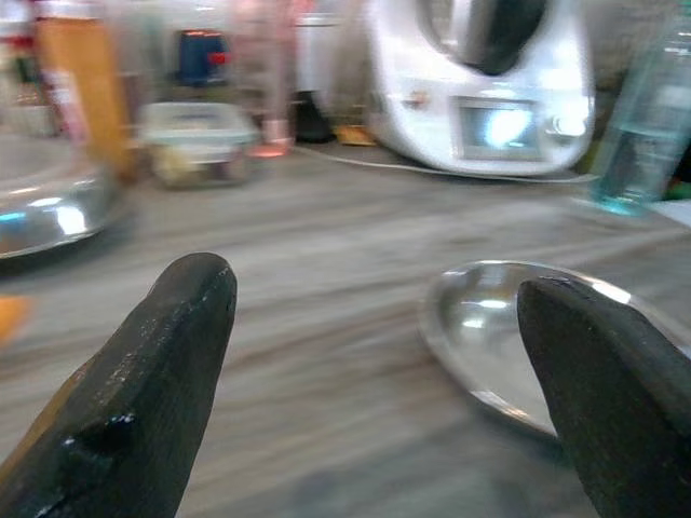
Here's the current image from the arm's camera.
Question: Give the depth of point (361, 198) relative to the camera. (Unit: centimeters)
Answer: 45.3cm.

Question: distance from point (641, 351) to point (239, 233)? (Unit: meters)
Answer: 0.338m.

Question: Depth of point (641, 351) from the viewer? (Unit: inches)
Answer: 2.7in.

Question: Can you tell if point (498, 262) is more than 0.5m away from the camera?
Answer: No.

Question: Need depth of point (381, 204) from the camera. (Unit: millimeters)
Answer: 442mm.

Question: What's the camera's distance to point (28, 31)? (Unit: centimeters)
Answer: 38.7cm.

